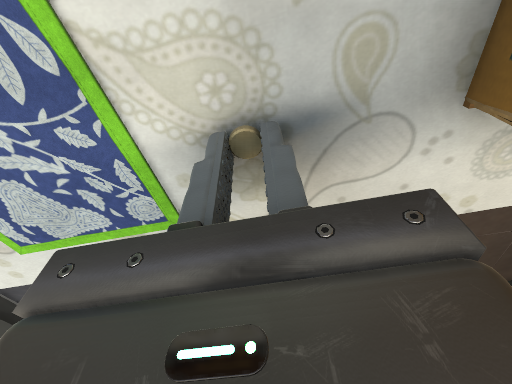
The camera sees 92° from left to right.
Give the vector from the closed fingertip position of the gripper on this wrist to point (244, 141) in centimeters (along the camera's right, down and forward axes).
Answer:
(-0.1, 0.1, -0.7)

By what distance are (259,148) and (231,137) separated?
18 mm

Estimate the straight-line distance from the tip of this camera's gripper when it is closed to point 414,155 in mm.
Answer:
114

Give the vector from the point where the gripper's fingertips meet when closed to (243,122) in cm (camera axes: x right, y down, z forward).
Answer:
(-0.2, -1.1, -0.3)

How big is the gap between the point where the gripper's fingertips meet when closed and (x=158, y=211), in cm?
9.2

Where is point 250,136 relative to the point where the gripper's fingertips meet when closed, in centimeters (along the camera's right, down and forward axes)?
(0.3, -0.1, -0.9)

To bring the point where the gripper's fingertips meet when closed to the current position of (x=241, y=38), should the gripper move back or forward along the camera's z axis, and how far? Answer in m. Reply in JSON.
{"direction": "back", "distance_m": 0.031}

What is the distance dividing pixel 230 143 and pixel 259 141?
17 mm

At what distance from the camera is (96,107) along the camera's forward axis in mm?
135

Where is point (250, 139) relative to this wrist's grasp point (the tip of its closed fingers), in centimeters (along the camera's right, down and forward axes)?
(0.3, 0.0, -0.8)

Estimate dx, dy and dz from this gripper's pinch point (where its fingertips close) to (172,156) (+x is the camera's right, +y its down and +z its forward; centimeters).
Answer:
(-4.9, 0.7, 1.1)

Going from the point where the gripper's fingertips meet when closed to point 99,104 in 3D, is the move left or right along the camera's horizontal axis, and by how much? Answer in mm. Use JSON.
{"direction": "left", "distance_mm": 80}

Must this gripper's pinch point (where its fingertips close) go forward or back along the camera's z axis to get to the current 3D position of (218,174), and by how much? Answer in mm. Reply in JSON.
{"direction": "back", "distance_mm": 38}

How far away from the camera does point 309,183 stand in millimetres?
179

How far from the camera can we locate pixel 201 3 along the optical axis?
109 millimetres

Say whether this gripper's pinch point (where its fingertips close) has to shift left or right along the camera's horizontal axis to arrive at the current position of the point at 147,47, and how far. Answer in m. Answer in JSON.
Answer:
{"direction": "left", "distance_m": 0.047}

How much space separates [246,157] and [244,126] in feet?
0.062

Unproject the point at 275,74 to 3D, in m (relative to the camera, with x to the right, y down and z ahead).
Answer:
(0.010, -0.062, 0.130)

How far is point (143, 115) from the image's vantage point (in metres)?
0.142

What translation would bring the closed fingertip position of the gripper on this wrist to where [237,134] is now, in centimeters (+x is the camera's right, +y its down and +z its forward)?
(-0.5, -0.2, -1.0)
